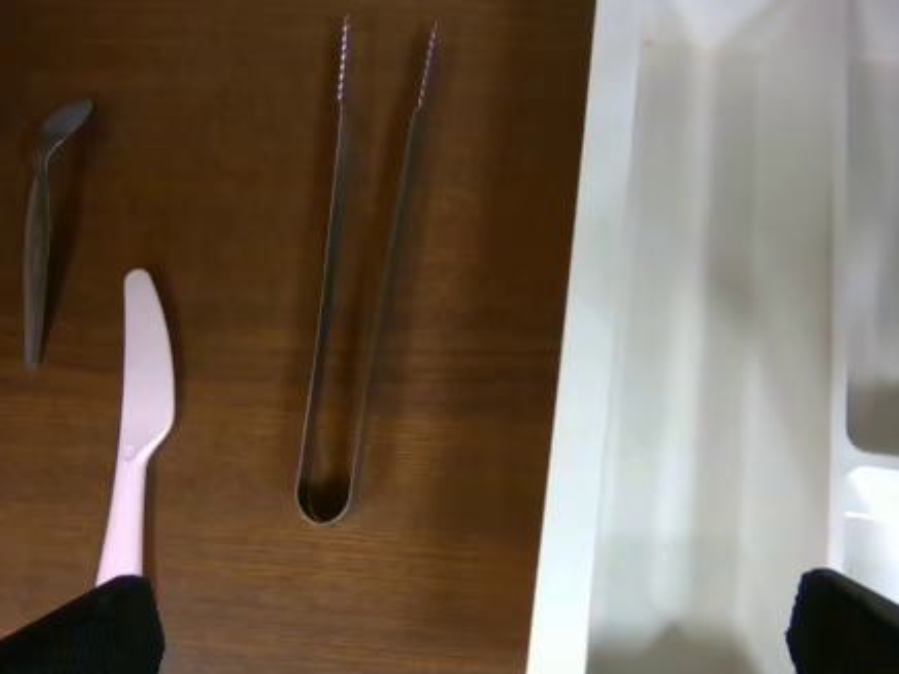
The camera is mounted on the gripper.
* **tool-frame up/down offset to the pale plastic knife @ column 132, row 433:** 70 millimetres down
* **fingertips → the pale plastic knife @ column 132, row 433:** 227 millimetres
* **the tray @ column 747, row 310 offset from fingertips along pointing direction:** 191 millimetres
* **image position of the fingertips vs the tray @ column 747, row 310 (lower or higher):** lower
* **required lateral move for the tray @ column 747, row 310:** right
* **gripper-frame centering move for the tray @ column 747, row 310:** 112 millimetres right, then 27 millimetres down
